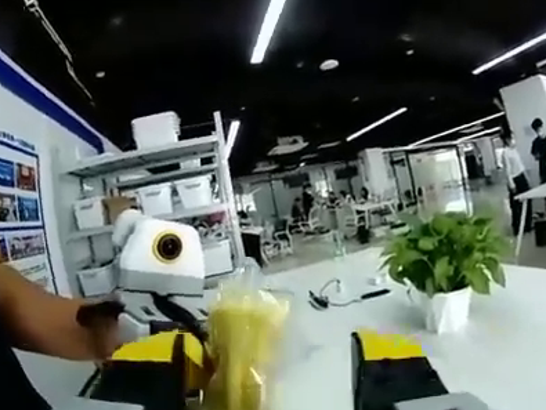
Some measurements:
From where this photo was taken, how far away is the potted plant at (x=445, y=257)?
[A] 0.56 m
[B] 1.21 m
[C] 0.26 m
A
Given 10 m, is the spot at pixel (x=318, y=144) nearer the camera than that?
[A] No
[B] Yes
B
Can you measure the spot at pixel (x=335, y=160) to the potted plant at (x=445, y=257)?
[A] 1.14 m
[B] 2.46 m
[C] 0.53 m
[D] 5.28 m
D
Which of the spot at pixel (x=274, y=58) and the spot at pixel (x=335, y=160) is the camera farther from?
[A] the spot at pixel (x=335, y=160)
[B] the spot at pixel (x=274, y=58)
A
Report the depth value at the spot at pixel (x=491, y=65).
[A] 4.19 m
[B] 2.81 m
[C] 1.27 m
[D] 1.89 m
B
